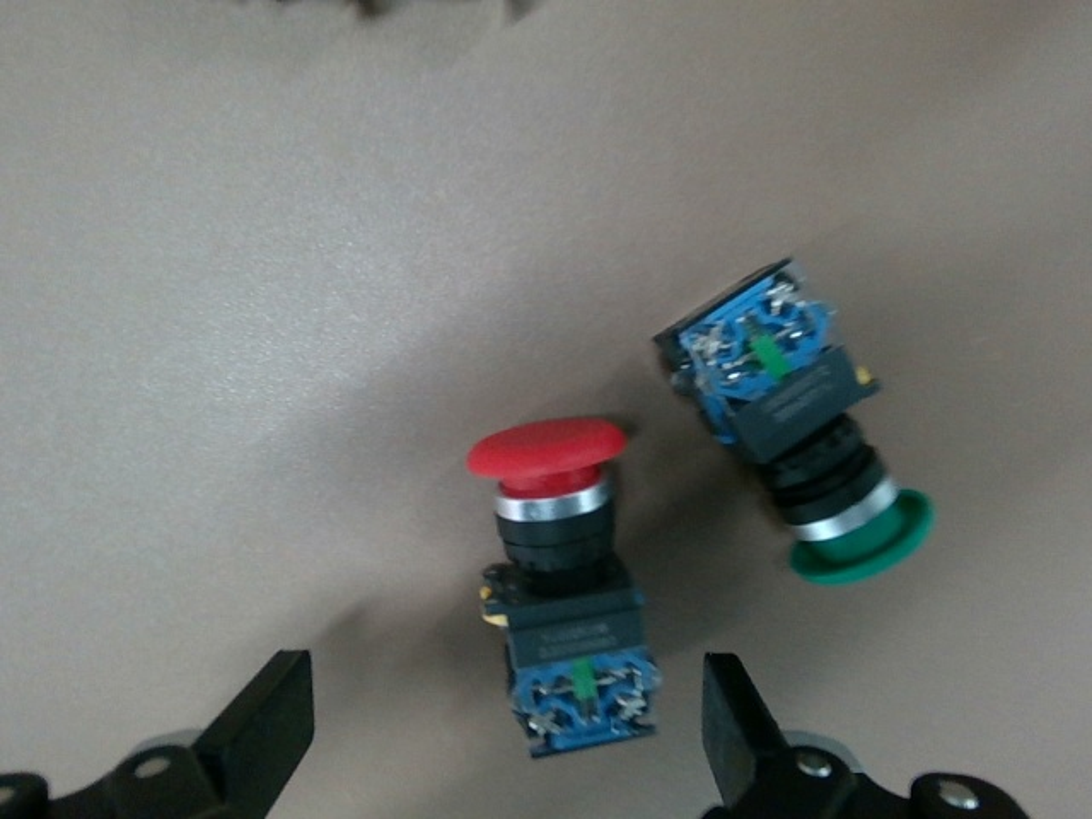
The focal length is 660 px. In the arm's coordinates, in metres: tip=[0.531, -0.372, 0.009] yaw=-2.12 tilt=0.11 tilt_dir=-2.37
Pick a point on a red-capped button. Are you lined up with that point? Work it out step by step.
Red-capped button: at (560, 587)
Where the gripper would land: (509, 666)
Offset right in the image ≈ 0.013 m
Offset up in the image ≈ 0.021 m
Image right, in the arm's axes = (cos(yaw), sin(yaw)) = (cos(-2.12), sin(-2.12)) = (-0.522, -0.853)
Image up, in the arm's axes = (-sin(yaw), cos(yaw)) = (0.853, -0.522)
Move = offset right × image right + offset up × image up = 0.013 × (-0.522, -0.853) + 0.021 × (0.853, -0.522) = (0.011, -0.022) m
Target = tip + move = (0.531, -0.372) + (0.011, -0.022) = (0.542, -0.394) m
Distance to move = √(0.011² + (-0.022)²) = 0.025 m
Lined up (within 0.02 m)? 0.025 ≥ 0.02, so no
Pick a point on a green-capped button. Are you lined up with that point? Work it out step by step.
Green-capped button: at (801, 435)
Where the gripper would land: (509, 666)
Offset right in the image ≈ 0.069 m
Offset up in the image ≈ 0.056 m
Image right, in the arm's axes = (cos(yaw), sin(yaw)) = (cos(-2.12), sin(-2.12)) = (-0.522, -0.853)
Image up, in the arm's axes = (-sin(yaw), cos(yaw)) = (0.853, -0.522)
Move = offset right × image right + offset up × image up = 0.069 × (-0.522, -0.853) + 0.056 × (0.853, -0.522) = (0.012, -0.088) m
Target = tip + move = (0.531, -0.372) + (0.012, -0.088) = (0.543, -0.460) m
Distance to move = √(0.012² + (-0.088)²) = 0.089 m
Lined up (within 0.02 m)? 0.089 ≥ 0.02, so no
